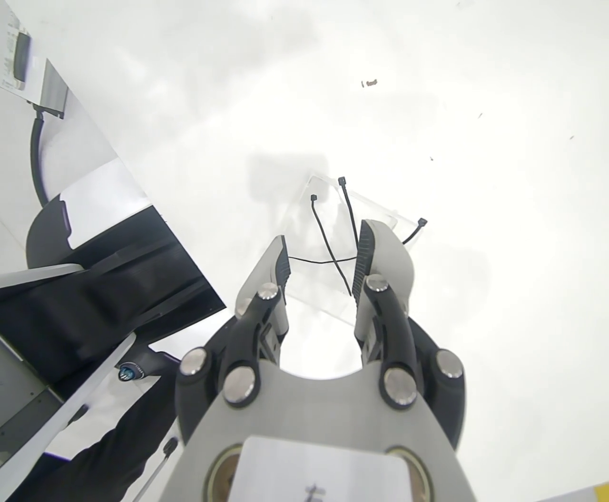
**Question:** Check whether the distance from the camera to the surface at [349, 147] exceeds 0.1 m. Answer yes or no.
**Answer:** Yes.

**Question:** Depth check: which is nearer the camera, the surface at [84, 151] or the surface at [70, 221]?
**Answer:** The surface at [70, 221].

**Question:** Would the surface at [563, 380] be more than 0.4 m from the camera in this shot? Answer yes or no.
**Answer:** No.

